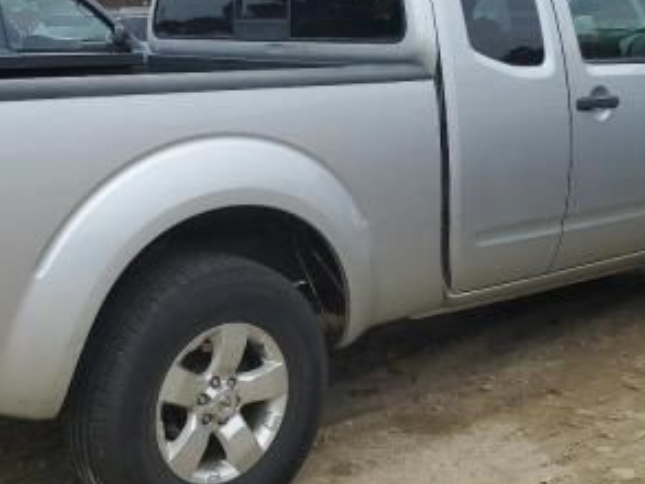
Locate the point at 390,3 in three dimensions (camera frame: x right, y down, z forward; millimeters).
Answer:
(239, -836, 3880)

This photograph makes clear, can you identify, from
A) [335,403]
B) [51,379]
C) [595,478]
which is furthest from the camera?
[335,403]

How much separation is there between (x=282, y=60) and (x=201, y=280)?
1.37 m

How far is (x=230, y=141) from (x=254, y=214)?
27cm

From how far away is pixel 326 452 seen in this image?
3855 millimetres

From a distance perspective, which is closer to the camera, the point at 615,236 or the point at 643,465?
the point at 643,465

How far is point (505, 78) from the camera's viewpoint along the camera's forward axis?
3914mm

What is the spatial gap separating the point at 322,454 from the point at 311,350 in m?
0.63

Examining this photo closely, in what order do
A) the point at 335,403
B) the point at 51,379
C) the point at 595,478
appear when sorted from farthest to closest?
the point at 335,403, the point at 595,478, the point at 51,379

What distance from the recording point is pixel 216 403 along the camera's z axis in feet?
10.4

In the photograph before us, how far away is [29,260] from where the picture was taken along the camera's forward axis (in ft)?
9.02

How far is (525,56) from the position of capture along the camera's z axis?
403cm

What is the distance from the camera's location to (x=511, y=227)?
400 cm

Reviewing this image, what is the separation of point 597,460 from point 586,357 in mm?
1066

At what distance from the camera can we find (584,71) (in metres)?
4.22

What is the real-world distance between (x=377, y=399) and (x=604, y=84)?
1.49 meters

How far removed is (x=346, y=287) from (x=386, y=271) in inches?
6.9

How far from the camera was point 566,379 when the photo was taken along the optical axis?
4.53m

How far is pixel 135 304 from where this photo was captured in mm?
2999

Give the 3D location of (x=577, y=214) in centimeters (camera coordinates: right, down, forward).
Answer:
(96, -11, 425)

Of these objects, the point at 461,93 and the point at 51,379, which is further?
the point at 461,93

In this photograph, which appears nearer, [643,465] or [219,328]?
[219,328]

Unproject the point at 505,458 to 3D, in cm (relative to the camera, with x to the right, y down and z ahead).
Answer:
(61, 72, 379)
